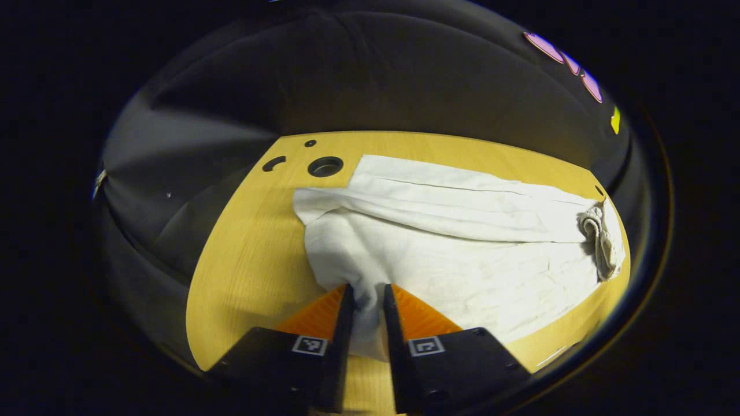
Operator: Depth ordering question: point (448, 264) in front of point (525, 201) relative to the camera? True or false?
Robot: True.
Operator: Quick one: depth of the pinched trousers at (462, 242) in cm? Digits only.
Robot: 16.3
Operator: whether point (241, 196) is farther from the viewer than point (220, 277)
True or false?
Robot: True.
Operator: Point (448, 264) is how far from the pinched trousers at (462, 242) in cm? Digits only.
Robot: 3.2
Operator: Checking: how far is point (452, 118) from my camera right now in cm? Digits only.
Robot: 29.0
Operator: What's the camera's distance to point (250, 127) in cm? Digits only.
Robot: 29.5
